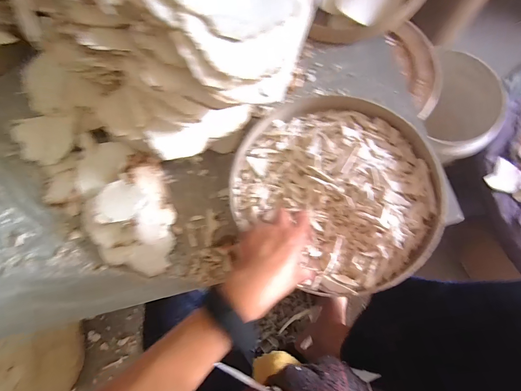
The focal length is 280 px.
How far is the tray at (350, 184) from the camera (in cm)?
41.7
